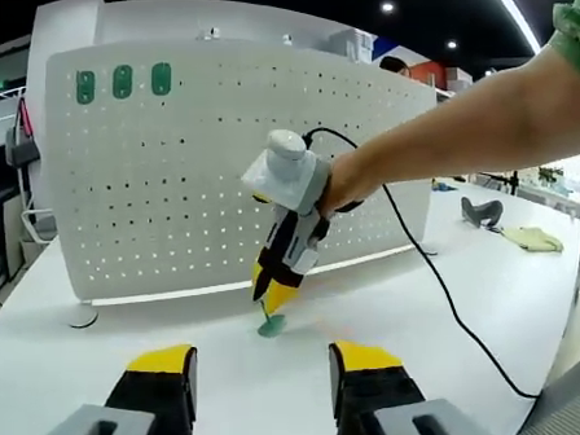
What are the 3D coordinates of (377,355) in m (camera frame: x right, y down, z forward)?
(0.035, 0.052, 0.092)

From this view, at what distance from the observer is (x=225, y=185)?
14.46 inches

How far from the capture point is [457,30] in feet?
9.330

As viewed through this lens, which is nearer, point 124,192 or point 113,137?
point 113,137

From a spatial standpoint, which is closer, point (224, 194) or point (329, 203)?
point (329, 203)

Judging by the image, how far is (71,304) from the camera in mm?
308

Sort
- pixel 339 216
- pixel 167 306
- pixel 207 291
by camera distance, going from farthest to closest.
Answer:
pixel 339 216
pixel 207 291
pixel 167 306

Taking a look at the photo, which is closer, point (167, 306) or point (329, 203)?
point (329, 203)

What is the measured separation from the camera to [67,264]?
11.42 inches

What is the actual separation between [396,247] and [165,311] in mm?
478

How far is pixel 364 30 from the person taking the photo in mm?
3076

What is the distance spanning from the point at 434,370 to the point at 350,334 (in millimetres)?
122

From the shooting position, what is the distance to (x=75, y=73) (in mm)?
229

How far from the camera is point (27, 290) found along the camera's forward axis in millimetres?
307

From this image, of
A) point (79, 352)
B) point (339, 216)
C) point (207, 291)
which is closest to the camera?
point (79, 352)

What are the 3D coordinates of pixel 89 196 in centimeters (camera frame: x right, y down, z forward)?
(-25.8, -2.8, 28.5)

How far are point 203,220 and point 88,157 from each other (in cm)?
18.3

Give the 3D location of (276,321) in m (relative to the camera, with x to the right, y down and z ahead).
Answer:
(-0.016, 0.136, 0.340)

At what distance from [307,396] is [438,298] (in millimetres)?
287

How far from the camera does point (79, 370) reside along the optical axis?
0.203 m

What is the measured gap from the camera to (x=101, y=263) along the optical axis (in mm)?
315

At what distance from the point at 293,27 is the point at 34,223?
3.270 metres

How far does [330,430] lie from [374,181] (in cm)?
25.3
